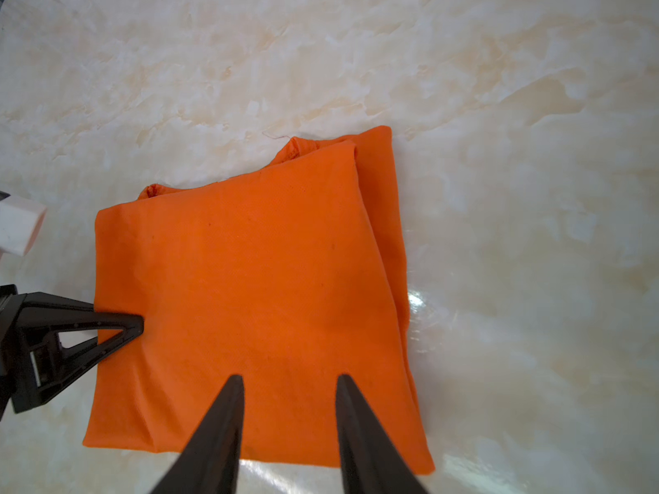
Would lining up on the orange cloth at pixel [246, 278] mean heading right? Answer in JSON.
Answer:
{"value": false}
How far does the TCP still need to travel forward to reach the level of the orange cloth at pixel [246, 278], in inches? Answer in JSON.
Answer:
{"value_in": 4.3}
